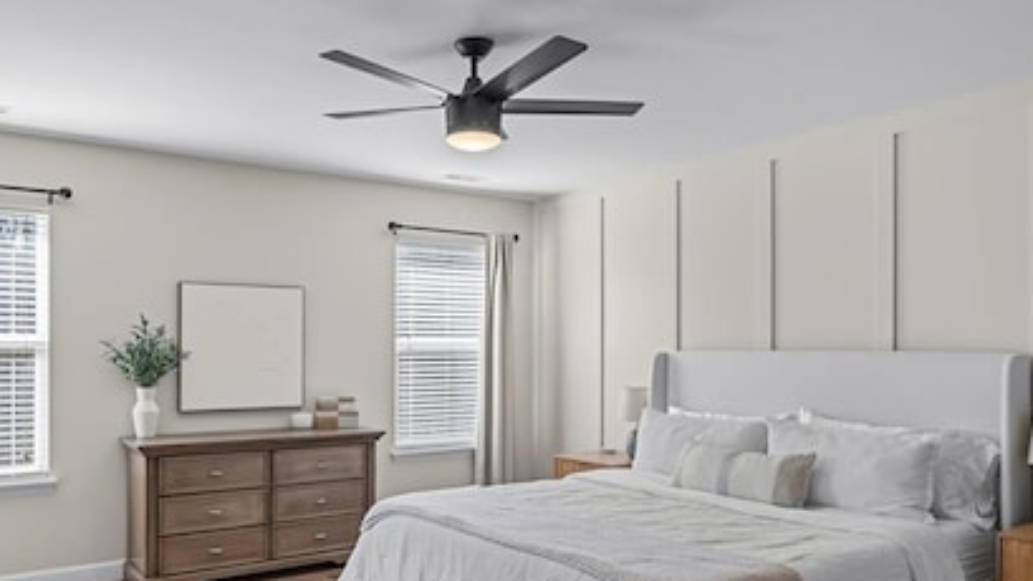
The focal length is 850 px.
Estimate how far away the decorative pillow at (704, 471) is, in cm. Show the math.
Opposite edges: (679, 459), (728, 474)
Physical span ~ 26.2 cm
Apparent span = sqrt((728 - 679)**2 + (474 - 459)**2) = 51 px
Depth = focal length * physical span / apparent span = 850 * 26.2 / 51 = 436.7 cm
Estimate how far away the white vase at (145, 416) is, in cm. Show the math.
Opposite edges: (144, 386), (144, 440)
Physical span ~ 31.6 cm
Apparent span = 440 - 386 = 54 px
Depth = focal length * physical span / apparent span = 850 * 31.6 / 54 = 497.4 cm
